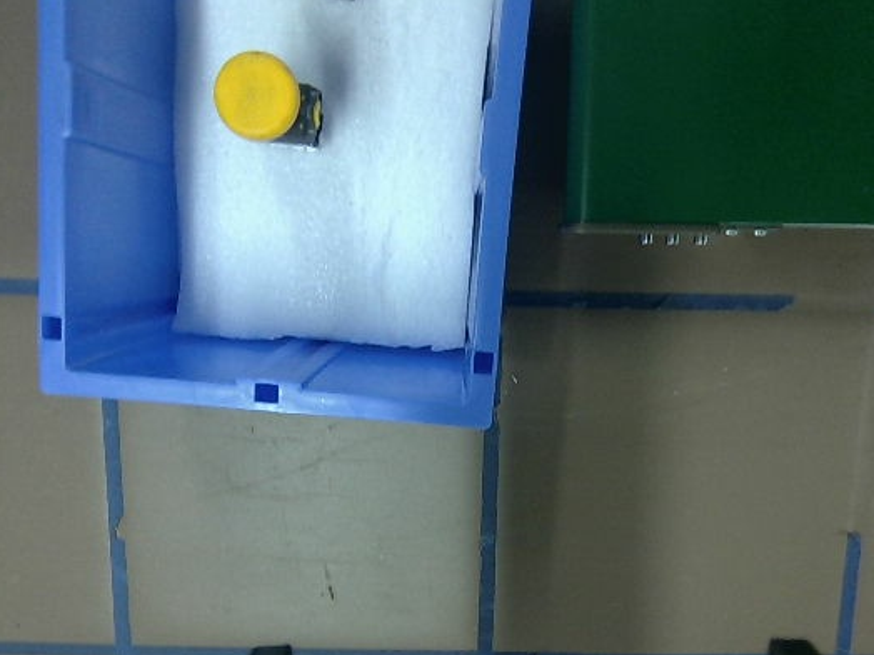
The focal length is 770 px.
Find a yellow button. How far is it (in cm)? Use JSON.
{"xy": [257, 92], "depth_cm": 35.3}
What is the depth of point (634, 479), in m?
0.483
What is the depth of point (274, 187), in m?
0.423
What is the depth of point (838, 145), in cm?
39.0
